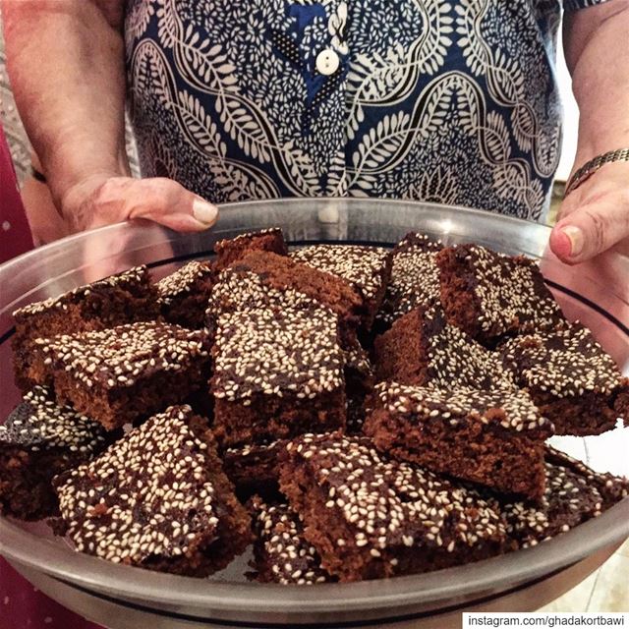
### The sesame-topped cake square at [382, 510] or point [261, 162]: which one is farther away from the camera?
point [261, 162]

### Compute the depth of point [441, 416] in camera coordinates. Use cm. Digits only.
35.3

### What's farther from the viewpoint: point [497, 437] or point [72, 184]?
point [72, 184]

